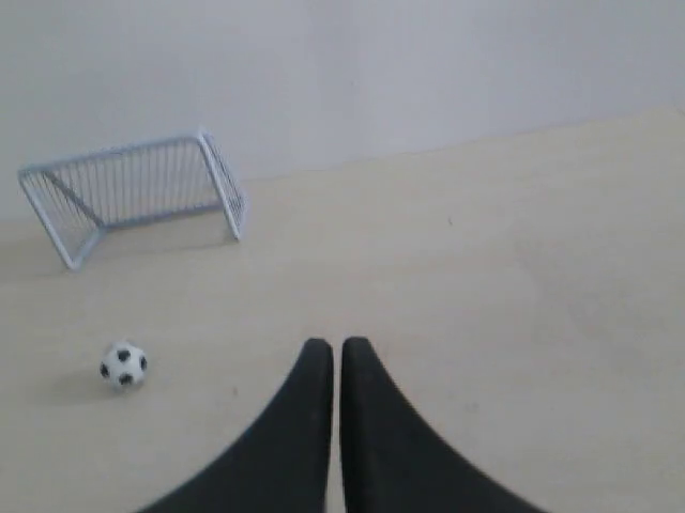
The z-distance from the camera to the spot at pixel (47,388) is 456 millimeters.
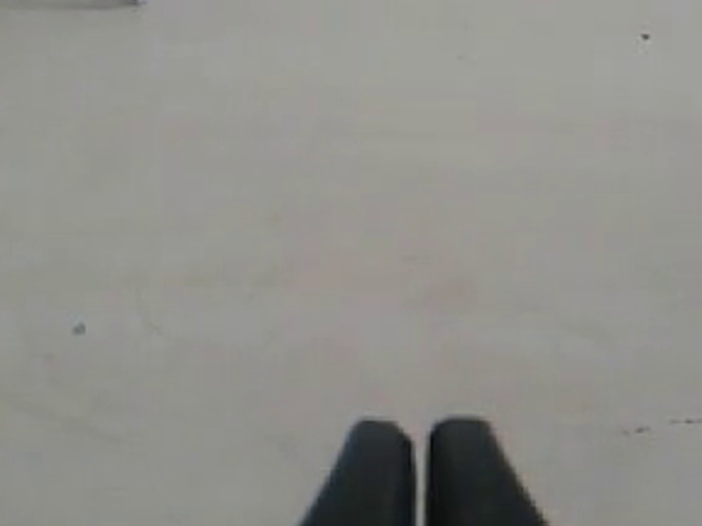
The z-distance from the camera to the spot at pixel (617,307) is 388 millimeters.
